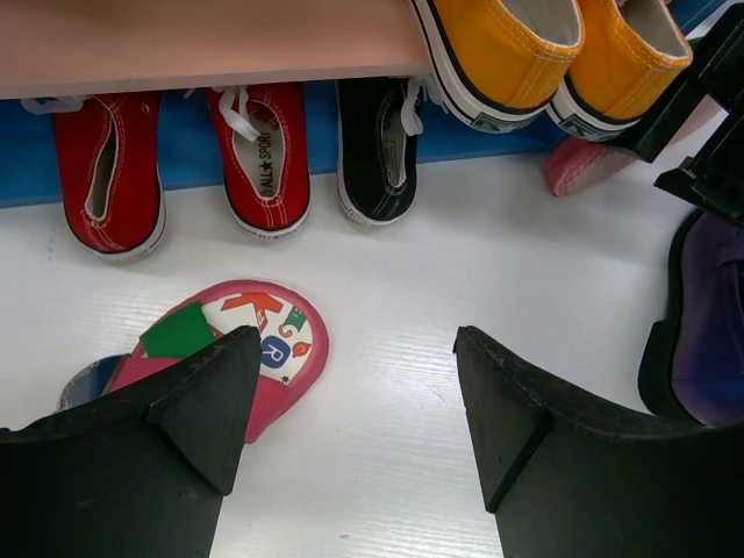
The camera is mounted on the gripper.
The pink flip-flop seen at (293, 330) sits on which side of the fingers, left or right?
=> left
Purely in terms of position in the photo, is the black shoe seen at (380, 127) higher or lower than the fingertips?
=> higher
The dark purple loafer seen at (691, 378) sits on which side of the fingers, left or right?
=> right
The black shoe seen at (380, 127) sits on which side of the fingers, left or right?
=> right
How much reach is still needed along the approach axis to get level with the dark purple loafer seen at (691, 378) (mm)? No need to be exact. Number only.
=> 85
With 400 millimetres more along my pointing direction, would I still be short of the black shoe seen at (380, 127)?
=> no
